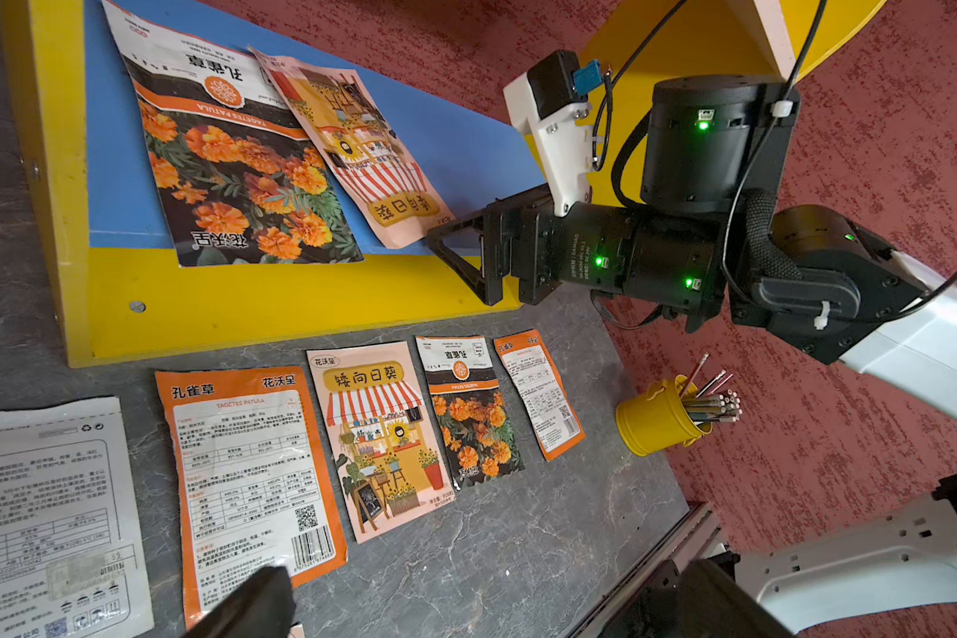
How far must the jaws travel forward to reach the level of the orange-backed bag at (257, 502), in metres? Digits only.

0.168

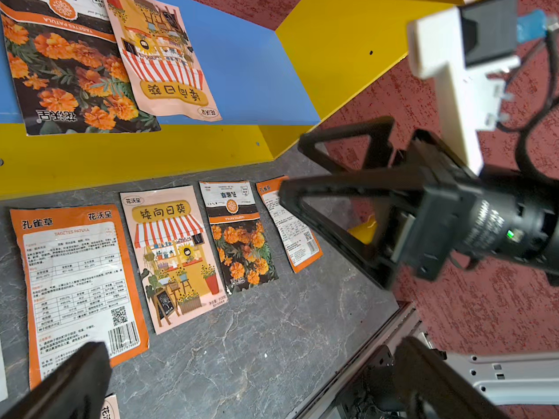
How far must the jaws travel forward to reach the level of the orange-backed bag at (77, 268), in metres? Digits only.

0.191

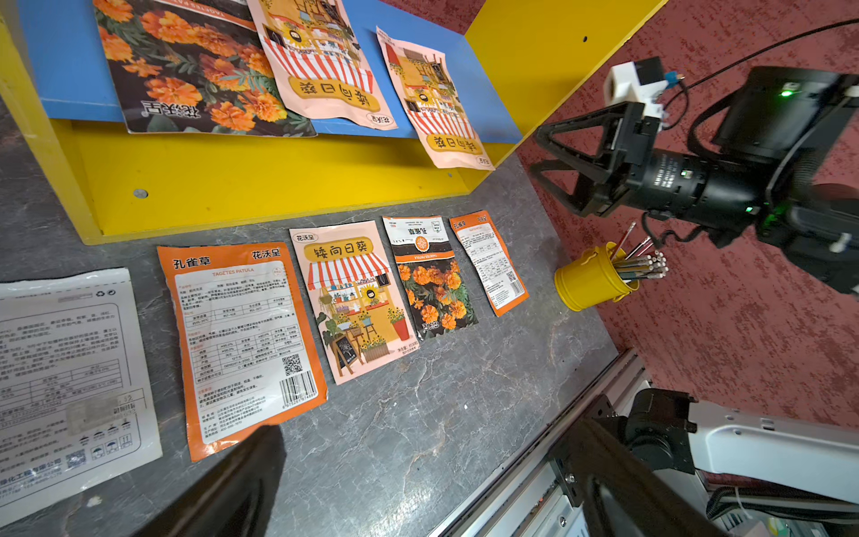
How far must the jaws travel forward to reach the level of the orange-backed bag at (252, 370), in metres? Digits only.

0.142

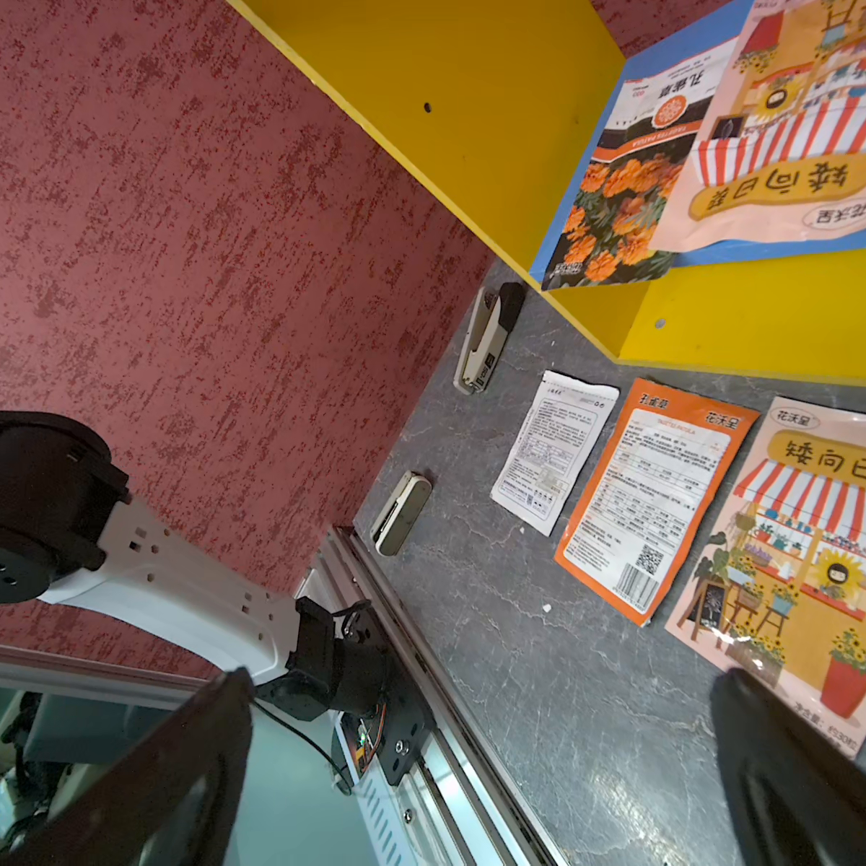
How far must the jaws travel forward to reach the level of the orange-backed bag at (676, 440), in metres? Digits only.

0.285

